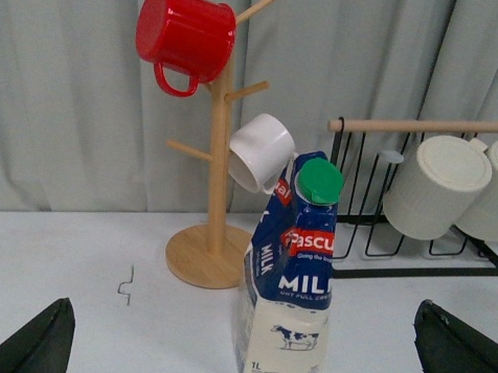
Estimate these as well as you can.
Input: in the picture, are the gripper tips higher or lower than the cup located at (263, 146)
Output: lower
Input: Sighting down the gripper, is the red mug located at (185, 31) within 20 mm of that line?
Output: nope
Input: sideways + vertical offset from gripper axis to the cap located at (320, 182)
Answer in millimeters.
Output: right: 74 mm, down: 52 mm
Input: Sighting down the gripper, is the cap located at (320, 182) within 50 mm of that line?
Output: nope
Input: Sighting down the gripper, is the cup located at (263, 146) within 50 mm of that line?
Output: nope
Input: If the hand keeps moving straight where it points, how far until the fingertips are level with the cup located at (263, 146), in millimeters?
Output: 362 mm
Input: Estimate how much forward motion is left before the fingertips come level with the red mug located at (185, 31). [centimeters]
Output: 30.2 cm
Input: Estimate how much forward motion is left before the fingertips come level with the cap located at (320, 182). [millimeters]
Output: 178 mm
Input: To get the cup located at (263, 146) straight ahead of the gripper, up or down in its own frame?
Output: down
